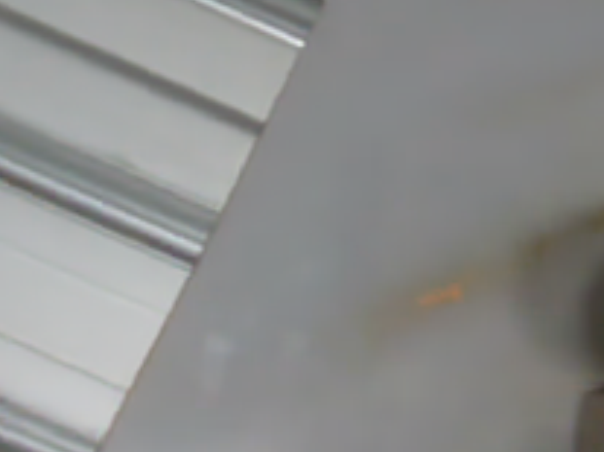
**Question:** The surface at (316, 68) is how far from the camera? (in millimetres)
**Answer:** about 246 millimetres

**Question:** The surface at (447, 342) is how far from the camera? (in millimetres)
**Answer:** about 235 millimetres

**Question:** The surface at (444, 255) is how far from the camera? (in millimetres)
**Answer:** about 238 millimetres

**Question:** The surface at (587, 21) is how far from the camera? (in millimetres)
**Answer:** about 241 millimetres

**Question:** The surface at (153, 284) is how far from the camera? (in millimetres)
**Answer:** about 244 millimetres

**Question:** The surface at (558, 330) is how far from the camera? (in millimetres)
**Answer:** about 233 millimetres

